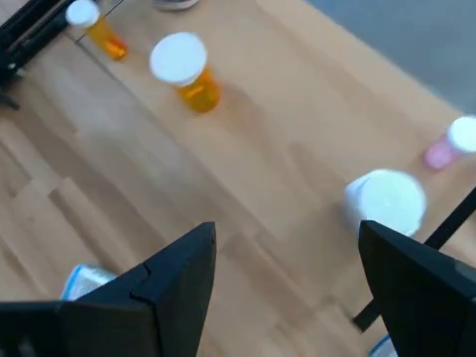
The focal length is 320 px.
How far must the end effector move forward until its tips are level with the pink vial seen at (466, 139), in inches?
4.8 inches
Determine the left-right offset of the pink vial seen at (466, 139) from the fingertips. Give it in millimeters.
130 millimeters to the right
